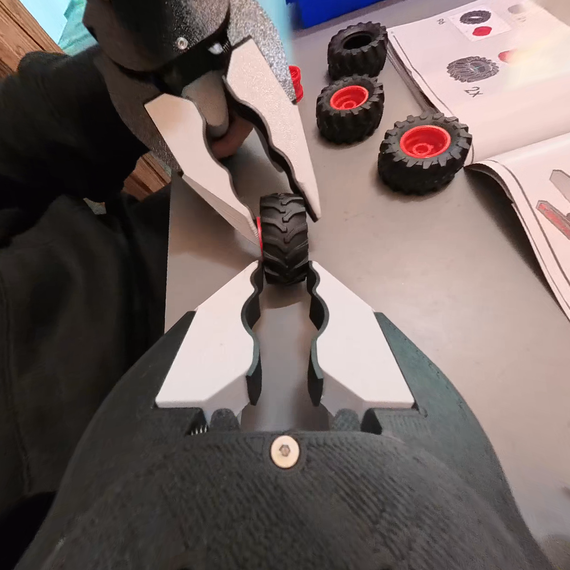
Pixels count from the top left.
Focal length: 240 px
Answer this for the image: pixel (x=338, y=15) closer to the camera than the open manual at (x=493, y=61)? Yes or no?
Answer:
No.
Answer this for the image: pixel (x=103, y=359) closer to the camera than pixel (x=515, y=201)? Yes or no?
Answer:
No.
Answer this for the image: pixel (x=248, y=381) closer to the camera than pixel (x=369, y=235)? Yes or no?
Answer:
Yes.
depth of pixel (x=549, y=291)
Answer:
13.3 cm.
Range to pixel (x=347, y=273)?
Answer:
16.5 cm.
